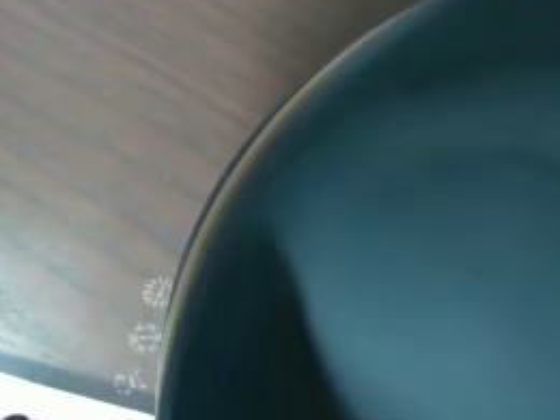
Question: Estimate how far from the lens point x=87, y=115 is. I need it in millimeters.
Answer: 202 mm.

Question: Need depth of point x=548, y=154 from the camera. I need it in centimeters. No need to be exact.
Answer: About 20 cm from the camera.

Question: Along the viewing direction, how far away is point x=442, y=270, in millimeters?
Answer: Approximately 208 mm.

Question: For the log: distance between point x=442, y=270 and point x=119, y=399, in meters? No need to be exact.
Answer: Straight line: 0.10 m.

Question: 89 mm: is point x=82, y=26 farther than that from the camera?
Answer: yes

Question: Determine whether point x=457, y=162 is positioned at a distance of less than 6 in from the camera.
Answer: no

